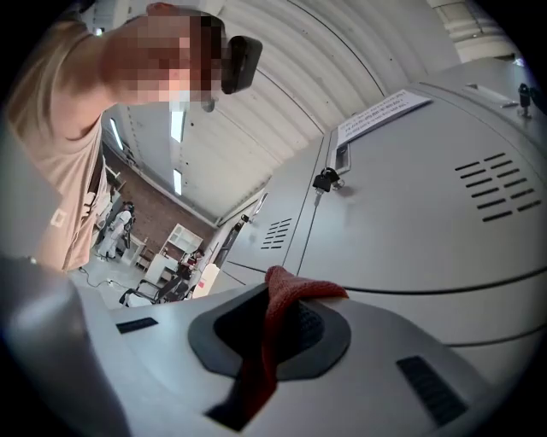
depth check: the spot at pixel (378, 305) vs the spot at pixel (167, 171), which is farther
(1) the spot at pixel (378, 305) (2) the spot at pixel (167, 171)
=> (2) the spot at pixel (167, 171)
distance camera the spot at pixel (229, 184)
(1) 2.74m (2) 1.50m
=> (1) 2.74m
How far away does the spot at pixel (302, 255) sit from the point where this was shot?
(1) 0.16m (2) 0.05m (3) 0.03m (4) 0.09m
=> (1) 0.16m
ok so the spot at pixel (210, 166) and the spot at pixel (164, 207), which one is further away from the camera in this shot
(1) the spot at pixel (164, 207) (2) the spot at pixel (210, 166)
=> (1) the spot at pixel (164, 207)
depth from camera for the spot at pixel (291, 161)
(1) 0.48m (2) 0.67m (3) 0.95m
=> (1) 0.48m
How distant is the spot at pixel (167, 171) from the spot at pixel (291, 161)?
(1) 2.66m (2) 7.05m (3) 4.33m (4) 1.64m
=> (3) 4.33m
